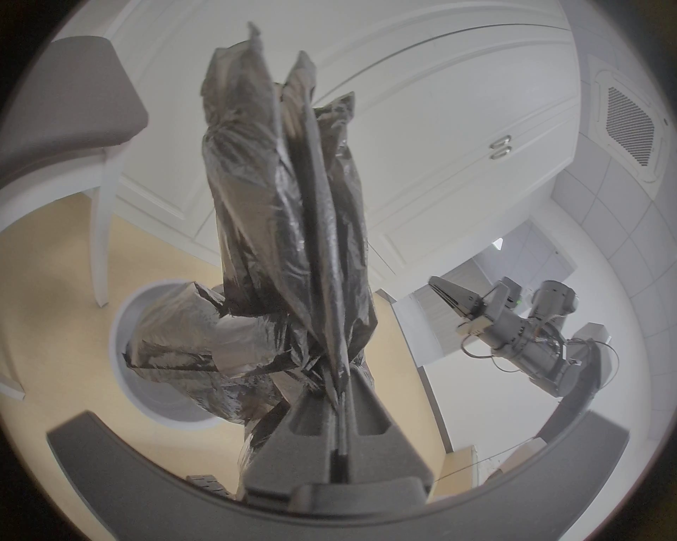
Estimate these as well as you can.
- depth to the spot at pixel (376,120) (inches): 13.3
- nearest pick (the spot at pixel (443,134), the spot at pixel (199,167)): spot at pixel (199,167)
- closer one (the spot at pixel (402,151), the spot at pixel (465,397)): spot at pixel (402,151)
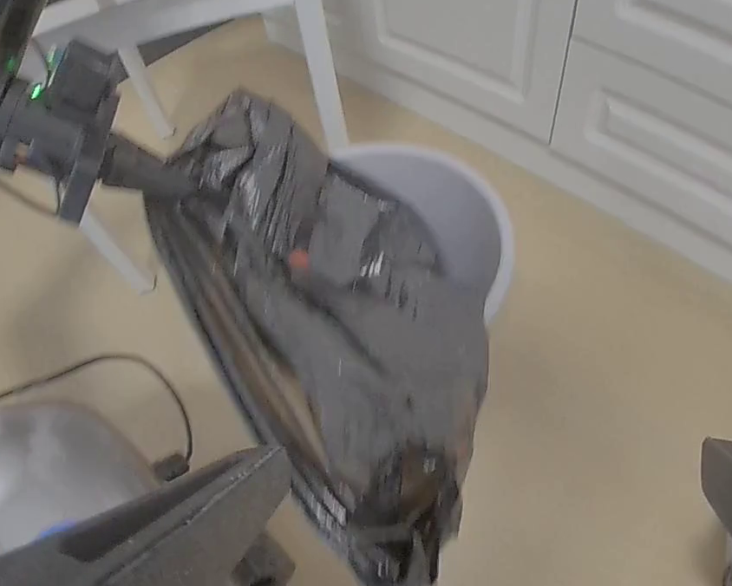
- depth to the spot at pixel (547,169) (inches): 25.1
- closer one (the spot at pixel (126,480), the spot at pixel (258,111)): spot at pixel (126,480)
